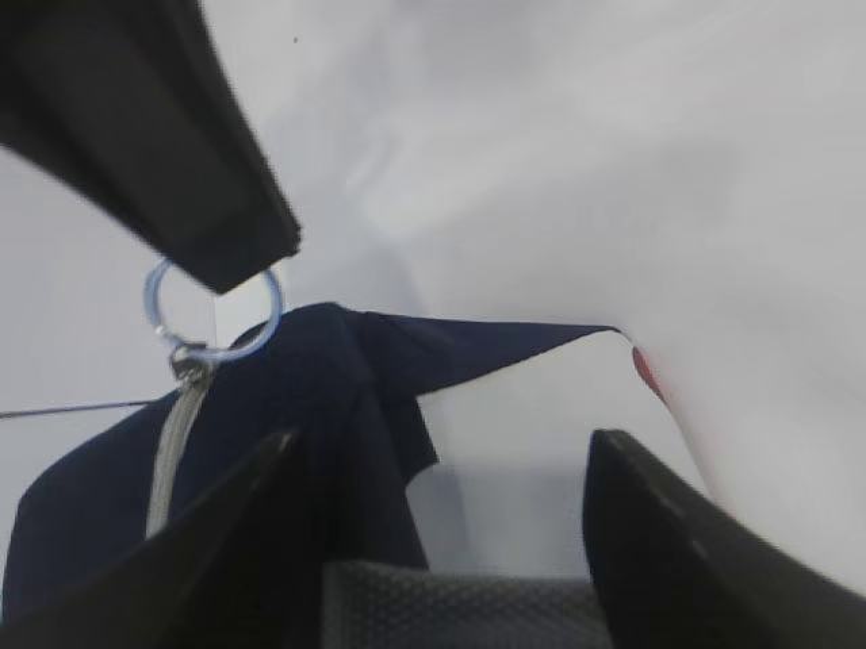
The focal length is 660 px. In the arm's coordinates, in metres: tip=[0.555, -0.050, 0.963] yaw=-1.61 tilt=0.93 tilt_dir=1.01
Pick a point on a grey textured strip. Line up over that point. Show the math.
Grey textured strip: pixel (460, 610)
Going straight down, the gripper lands at: (832, 410)
Offset right in the image ≈ 0.009 m, after correcting for the viewing angle (in raw pixels, the point is left of the landing spot)
Offset up in the image ≈ -0.019 m
Image right, in the arm's axes = (cos(yaw), sin(yaw)) = (cos(-1.61), sin(-1.61)) = (-0.039, -0.999)
Image up, in the arm's axes = (-sin(yaw), cos(yaw)) = (0.999, -0.039)
Move = offset right × image right + offset up × image up = 0.009 × (-0.039, -0.999) + (-0.019) × (0.999, -0.039) = (-0.019, -0.008) m
New position = tip + move = (0.555, -0.050) + (-0.019, -0.008) = (0.536, -0.058) m
Length of the move = √((-0.019)² + (-0.008)²) = 0.021 m
Lined up already (within 0.02 m)? 0.021 ≥ 0.02, so no
